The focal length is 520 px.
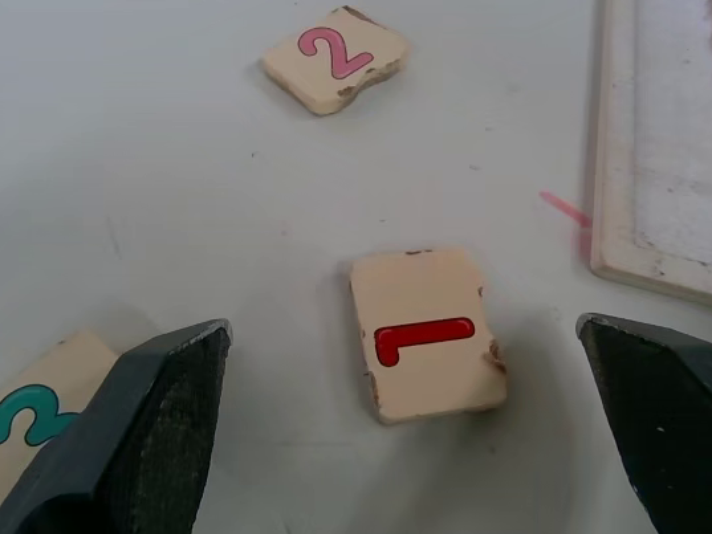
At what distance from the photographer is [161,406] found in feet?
0.224

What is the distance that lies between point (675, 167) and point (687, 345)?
7.5 centimetres

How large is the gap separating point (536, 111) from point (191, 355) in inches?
4.38

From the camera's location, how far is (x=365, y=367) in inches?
4.06

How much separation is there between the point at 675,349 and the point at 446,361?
4.1cm

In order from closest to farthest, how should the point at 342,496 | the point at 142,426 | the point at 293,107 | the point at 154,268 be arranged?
1. the point at 142,426
2. the point at 342,496
3. the point at 154,268
4. the point at 293,107

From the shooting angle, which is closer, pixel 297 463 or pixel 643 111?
pixel 297 463

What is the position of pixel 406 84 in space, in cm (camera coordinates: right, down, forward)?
(1.4, -5.0, 14.4)

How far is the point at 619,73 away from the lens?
149 mm

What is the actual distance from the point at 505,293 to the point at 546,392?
0.075ft

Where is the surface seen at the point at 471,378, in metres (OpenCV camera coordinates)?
(0.022, 0.022, 0.101)

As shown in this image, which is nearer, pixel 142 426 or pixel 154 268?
pixel 142 426

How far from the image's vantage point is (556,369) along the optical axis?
10.5 centimetres

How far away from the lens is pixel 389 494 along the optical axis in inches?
3.59

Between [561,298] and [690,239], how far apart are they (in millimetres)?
37

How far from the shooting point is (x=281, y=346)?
0.342 ft

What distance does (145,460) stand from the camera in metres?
0.063

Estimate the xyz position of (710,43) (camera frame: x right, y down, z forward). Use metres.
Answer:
(0.108, -0.068, 0.158)

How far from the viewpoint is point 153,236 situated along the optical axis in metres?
0.116

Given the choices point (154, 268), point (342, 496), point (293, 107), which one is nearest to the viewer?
point (342, 496)

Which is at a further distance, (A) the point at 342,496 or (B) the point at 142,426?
(A) the point at 342,496

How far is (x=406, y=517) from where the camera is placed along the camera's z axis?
8.9 cm

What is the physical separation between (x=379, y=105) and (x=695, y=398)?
10.1 cm
